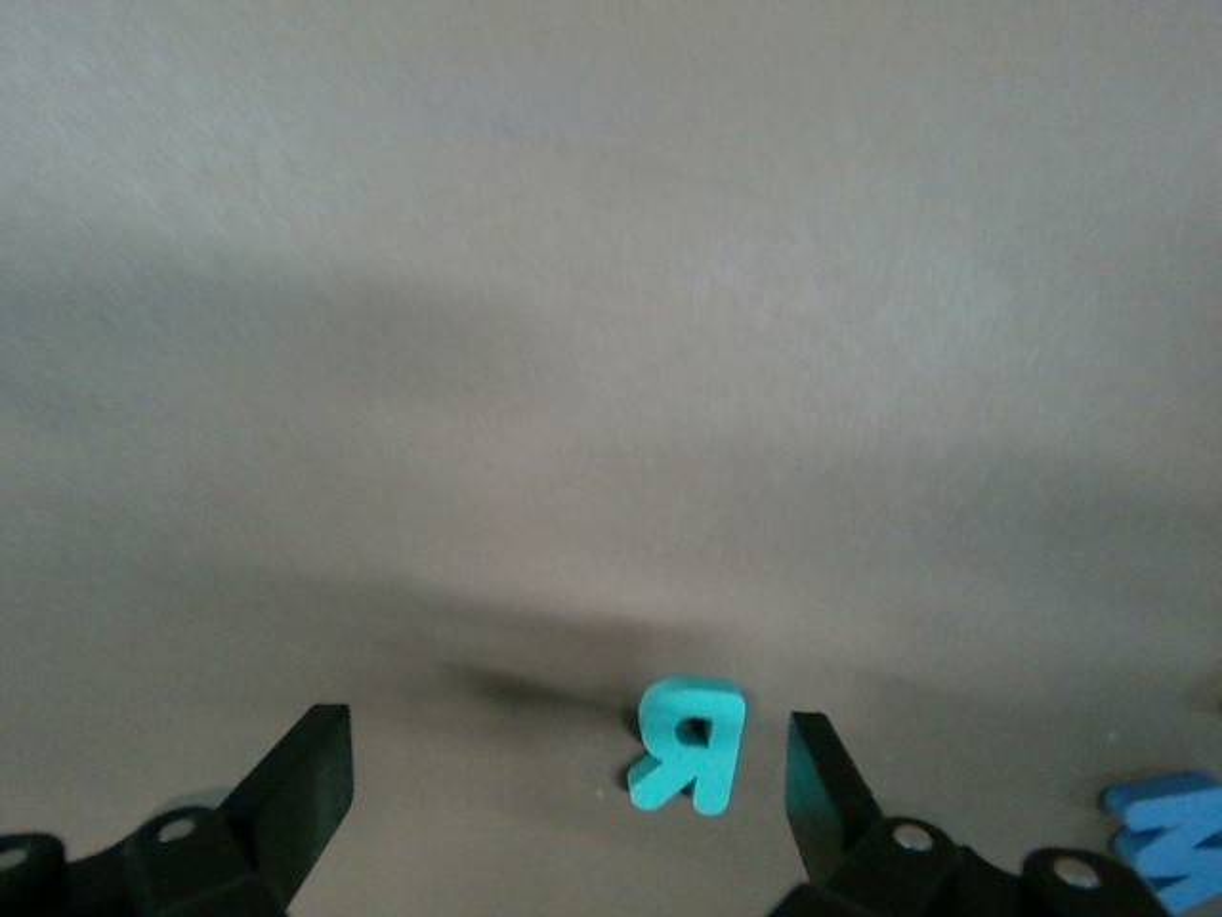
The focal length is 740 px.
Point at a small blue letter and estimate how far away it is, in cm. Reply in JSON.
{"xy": [694, 717], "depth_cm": 19.0}
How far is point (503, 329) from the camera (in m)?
0.170
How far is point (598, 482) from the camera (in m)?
0.178
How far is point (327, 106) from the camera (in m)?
0.159
